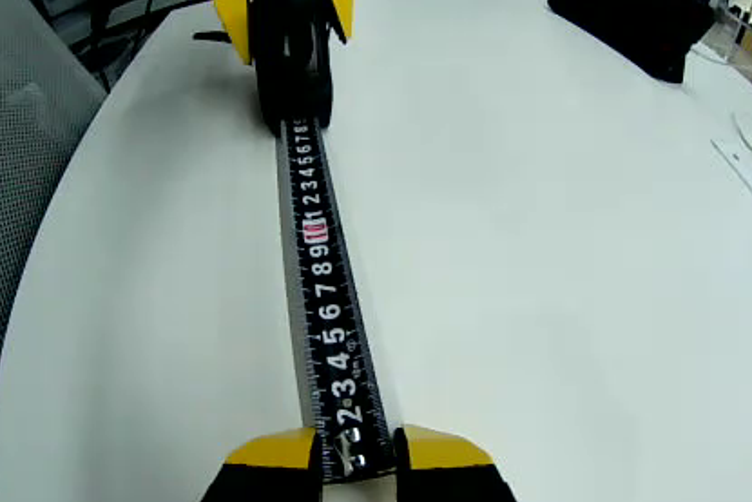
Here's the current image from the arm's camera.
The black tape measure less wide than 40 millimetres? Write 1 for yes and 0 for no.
1
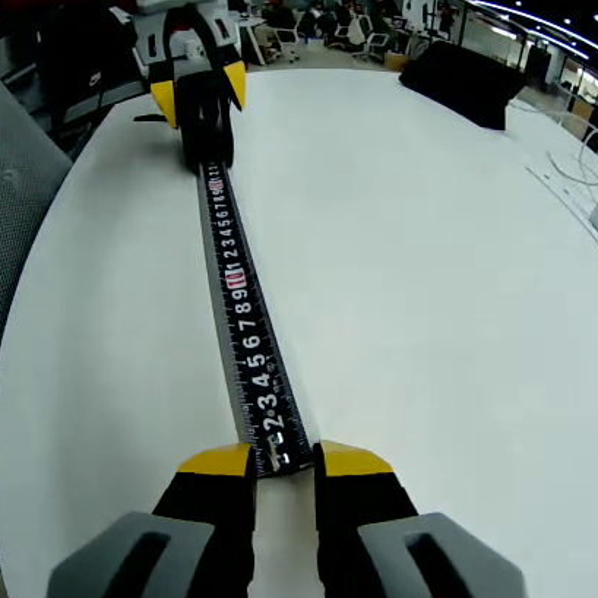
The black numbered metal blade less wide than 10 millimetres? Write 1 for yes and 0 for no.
0
